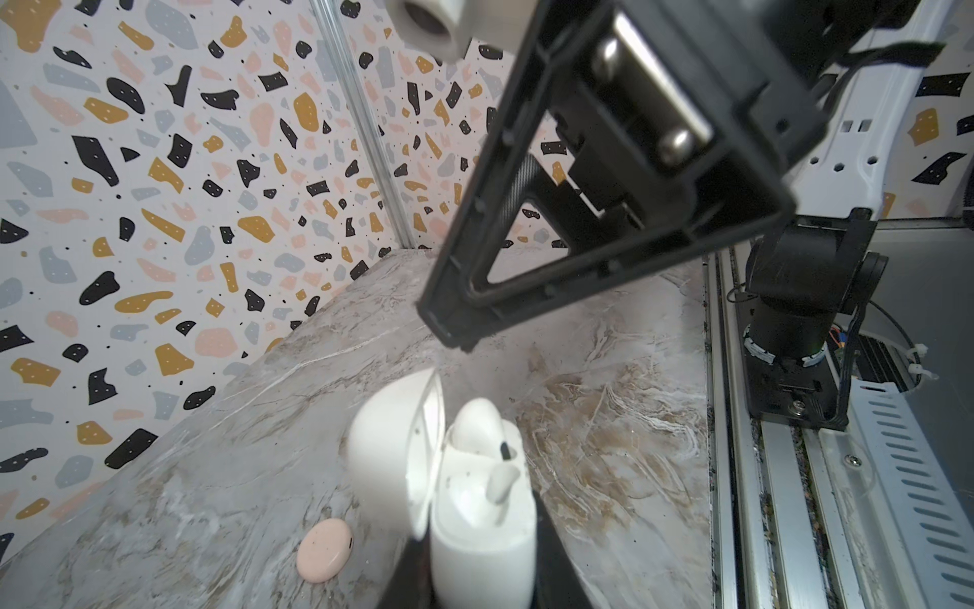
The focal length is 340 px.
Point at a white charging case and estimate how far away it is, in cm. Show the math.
Location: (421, 483)
Edges: (409, 534), (522, 443)
Size in pixels = √((522 − 409)² + (534 − 443)²) = 145 px
Physical size ≈ 2.8 cm
Distance = focal length × physical size / size in pixels = 340 × 2.8 / 145 = 6.6 cm
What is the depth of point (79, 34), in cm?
43.5
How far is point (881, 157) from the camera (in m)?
0.245
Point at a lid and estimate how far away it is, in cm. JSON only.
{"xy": [397, 430], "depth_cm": 6.9}
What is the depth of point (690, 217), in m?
0.073
